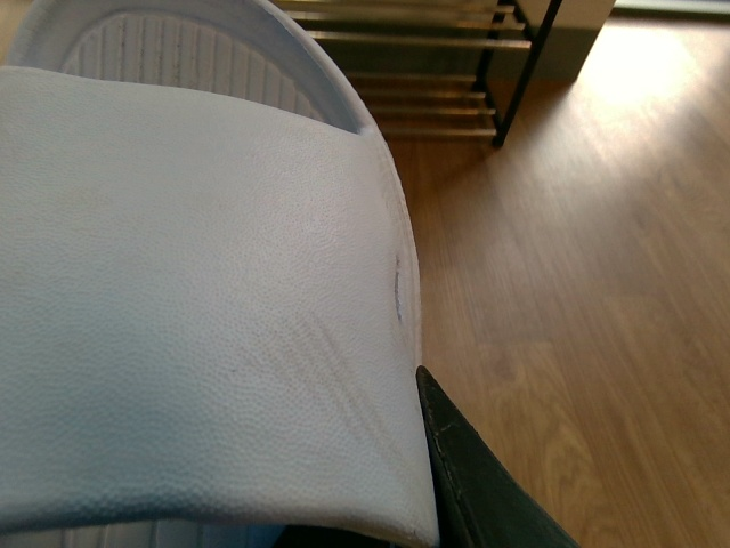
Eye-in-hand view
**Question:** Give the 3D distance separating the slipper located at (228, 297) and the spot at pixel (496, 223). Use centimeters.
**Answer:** About 68 centimeters apart.

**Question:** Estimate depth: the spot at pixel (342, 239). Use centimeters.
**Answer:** Somewhere near 7 centimeters.

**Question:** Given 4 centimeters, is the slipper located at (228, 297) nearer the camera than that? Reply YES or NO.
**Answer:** NO.

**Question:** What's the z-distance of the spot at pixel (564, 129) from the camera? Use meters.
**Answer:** I'd estimate 0.88 meters.

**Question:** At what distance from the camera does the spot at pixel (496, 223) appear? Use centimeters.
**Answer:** It's about 70 centimeters away.

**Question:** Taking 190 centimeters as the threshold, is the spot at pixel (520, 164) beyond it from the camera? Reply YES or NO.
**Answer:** NO.

